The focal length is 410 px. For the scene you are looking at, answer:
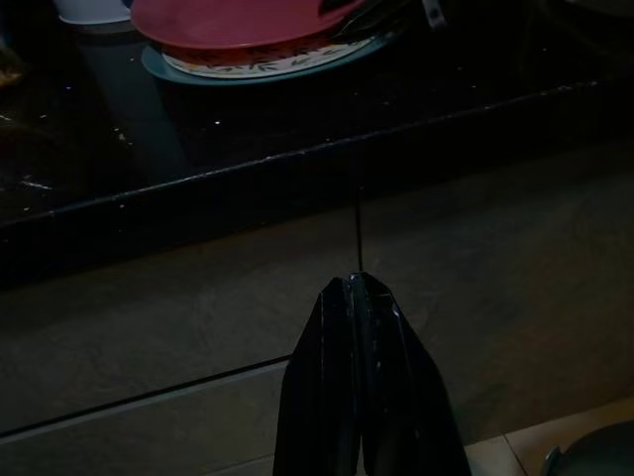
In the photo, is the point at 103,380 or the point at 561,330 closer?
the point at 103,380

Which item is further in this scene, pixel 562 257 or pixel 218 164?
pixel 562 257

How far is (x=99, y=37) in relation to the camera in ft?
1.432

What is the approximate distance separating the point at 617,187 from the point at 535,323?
0.189m

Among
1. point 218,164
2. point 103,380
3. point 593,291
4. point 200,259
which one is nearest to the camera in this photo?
point 218,164

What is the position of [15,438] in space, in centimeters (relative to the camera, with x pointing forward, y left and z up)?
(36.9, 28.1, -18.7)

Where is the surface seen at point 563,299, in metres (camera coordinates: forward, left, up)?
(0.435, -0.268, -0.070)

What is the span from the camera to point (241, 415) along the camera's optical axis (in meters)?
0.434

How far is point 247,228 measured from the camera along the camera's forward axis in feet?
0.833

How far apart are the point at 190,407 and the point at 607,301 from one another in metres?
0.481

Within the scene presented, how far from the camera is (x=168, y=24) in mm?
316

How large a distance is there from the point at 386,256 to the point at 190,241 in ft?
0.500

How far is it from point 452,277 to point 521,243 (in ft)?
0.220

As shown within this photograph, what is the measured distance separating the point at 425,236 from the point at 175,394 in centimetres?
27.5

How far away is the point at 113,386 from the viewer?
1.157 ft

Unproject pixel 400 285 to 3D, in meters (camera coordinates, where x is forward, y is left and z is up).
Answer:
(0.349, -0.071, -0.042)

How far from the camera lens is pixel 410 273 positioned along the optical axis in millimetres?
342

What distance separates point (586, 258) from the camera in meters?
0.391

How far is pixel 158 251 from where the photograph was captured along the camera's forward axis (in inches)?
9.82

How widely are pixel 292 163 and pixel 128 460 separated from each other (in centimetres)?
41.3

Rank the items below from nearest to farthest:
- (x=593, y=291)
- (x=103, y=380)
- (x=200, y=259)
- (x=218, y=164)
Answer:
(x=218, y=164)
(x=200, y=259)
(x=103, y=380)
(x=593, y=291)

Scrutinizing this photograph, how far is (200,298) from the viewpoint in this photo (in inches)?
12.02

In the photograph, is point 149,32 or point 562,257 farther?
point 562,257
